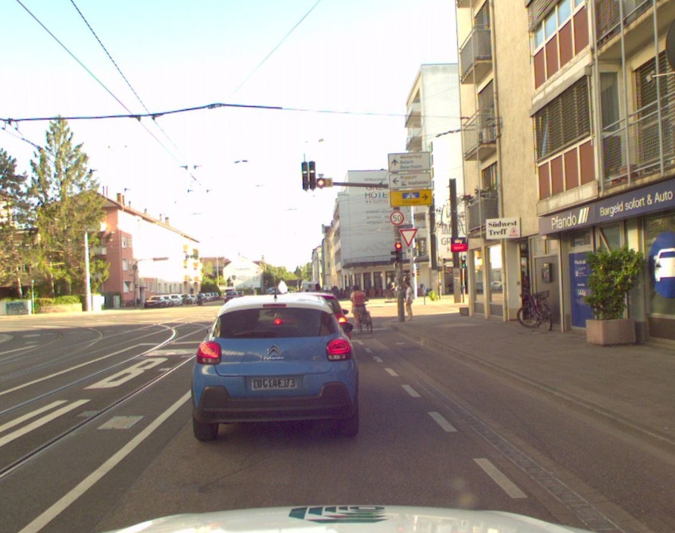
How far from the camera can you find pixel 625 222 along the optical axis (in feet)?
39.8

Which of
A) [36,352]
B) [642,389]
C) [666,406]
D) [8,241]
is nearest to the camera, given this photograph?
[666,406]

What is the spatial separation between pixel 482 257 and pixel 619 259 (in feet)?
32.5

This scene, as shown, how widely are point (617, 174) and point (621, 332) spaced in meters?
3.01

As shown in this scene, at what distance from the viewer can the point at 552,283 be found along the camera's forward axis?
1563cm

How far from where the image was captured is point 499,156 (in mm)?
19124

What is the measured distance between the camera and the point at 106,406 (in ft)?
26.0

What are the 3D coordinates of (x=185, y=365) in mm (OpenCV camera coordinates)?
(-3171, 2051, 12096)

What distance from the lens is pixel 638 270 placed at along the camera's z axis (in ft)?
37.7

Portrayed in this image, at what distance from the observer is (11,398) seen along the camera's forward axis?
28.4ft

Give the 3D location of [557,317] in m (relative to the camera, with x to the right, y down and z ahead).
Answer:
(5.82, 1.35, 15.50)

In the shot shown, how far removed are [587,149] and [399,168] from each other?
1163cm

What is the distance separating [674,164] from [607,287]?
283cm

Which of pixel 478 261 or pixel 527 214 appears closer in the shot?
pixel 527 214

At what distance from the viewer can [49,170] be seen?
57.2 metres

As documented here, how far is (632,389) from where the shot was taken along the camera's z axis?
7185mm

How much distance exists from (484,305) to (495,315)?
43.2 inches

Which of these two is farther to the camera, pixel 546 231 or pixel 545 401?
pixel 546 231

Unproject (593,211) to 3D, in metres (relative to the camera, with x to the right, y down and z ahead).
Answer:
(5.32, -1.11, 12.26)

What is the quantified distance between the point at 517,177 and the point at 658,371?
10.5 m

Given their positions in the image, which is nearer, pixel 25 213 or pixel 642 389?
pixel 642 389

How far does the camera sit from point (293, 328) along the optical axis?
5746 mm

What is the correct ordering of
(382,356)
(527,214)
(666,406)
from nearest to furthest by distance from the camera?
1. (666,406)
2. (382,356)
3. (527,214)
